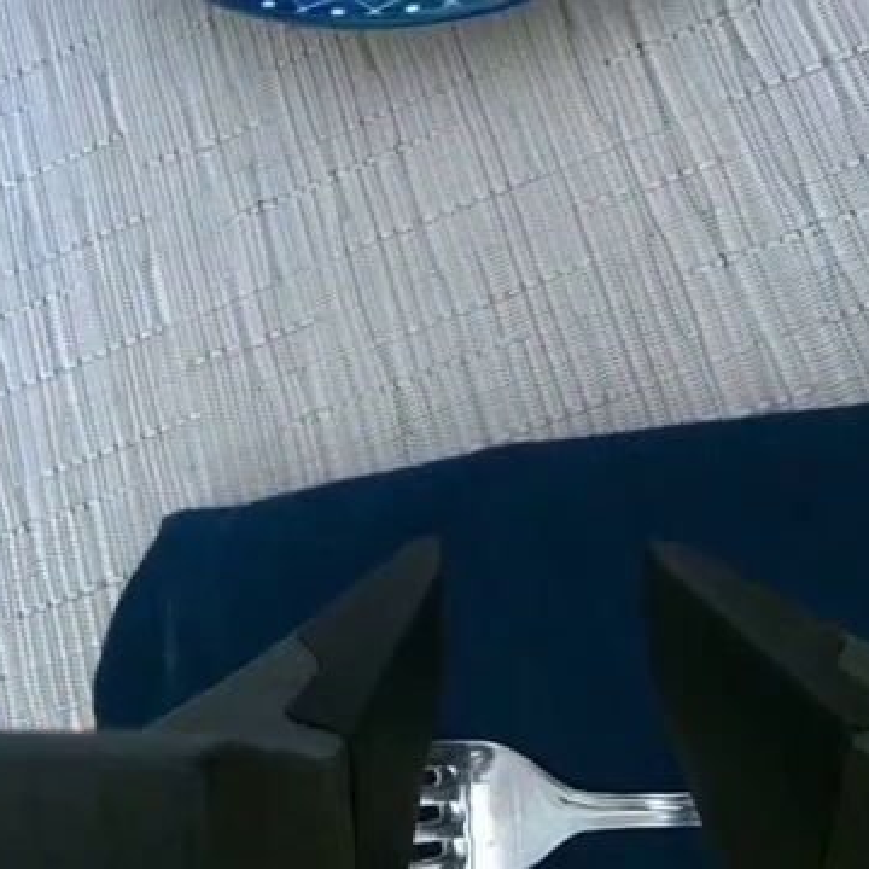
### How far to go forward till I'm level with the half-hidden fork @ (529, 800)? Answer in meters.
That'd be 0.025 meters.

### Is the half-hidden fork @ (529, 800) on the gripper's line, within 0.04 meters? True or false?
False

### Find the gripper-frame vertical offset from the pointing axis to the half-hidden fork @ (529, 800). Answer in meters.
It's 0.065 meters down.

